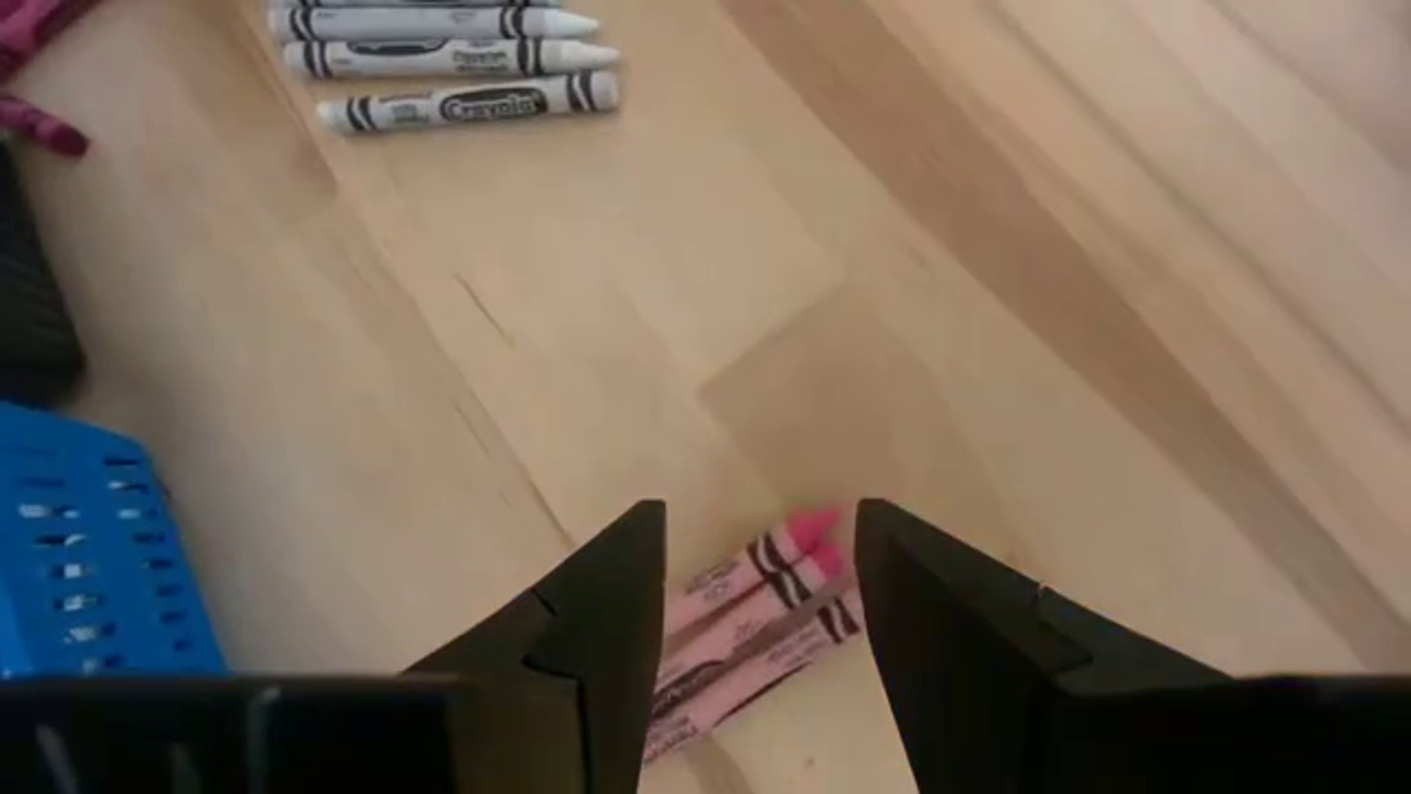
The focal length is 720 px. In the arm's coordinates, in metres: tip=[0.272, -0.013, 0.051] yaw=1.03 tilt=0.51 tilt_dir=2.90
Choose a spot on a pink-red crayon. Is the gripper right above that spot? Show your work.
Pink-red crayon: at (693, 664)
Going straight down, the gripper lands at: (788, 512)
Offset right in the picture ≈ -0.021 m
Offset up in the picture ≈ -0.033 m
Picture right, in the arm's axes = (cos(yaw), sin(yaw)) = (cos(1.03), sin(1.03)) = (0.515, 0.857)
Picture up, in the arm's axes = (-sin(yaw), cos(yaw)) = (-0.857, 0.515)
Move = offset right * picture right + offset up * picture up = -0.021 * (0.515, 0.857) + (-0.033) * (-0.857, 0.515) = (0.017, -0.035) m
Goal = tip + move = (0.272, -0.013) + (0.017, -0.035) = (0.289, -0.048) m
Distance to move = sqrt(0.017^2 + (-0.035)^2) = 0.039 m
Lined up (within 0.02 m)? 0.039 >= 0.02, so no
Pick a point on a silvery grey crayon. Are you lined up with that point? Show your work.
Silvery grey crayon: at (516, 56)
Going straight down, the gripper lands at: (788, 512)
Offset right in the picture ≈ -0.067 m
Offset up in the picture ≈ 0.115 m
Picture right, in the arm's axes = (cos(yaw), sin(yaw)) = (cos(1.03), sin(1.03)) = (0.515, 0.857)
Picture up, in the arm's axes = (-sin(yaw), cos(yaw)) = (-0.857, 0.515)
Move = offset right * picture right + offset up * picture up = -0.067 * (0.515, 0.857) + 0.115 * (-0.857, 0.515) = (-0.133, 0.002) m
Goal = tip + move = (0.272, -0.013) + (-0.133, 0.002) = (0.139, -0.011) m
Distance to move = sqrt((-0.133)^2 + 0.002^2) = 0.133 m
Lined up (within 0.02 m)? 0.133 >= 0.02, so no
